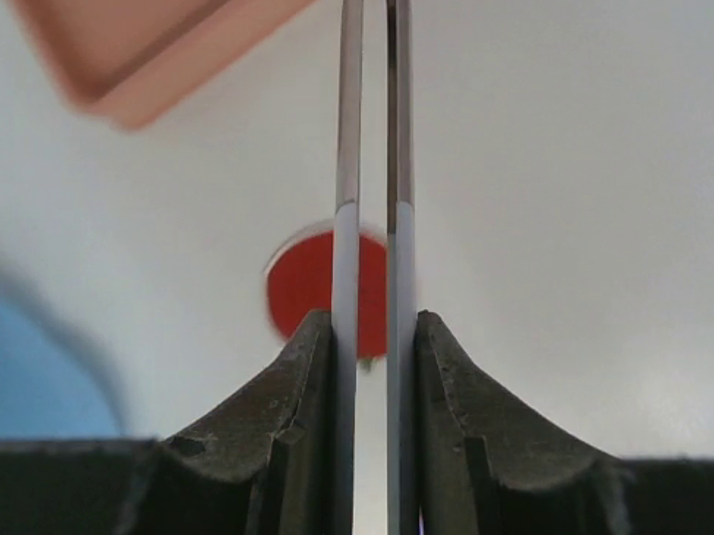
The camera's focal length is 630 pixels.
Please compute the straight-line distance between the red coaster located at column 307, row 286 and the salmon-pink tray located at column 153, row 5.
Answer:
172 mm
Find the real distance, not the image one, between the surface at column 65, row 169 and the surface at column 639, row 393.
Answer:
351 mm
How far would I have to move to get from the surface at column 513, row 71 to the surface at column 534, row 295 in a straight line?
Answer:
115 mm
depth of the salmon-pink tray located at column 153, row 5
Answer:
336 mm
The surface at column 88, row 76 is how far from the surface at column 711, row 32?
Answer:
316 mm
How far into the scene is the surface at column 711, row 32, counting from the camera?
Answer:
285 mm
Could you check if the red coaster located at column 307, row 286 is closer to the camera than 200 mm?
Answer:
No
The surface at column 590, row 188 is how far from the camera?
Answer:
311 mm
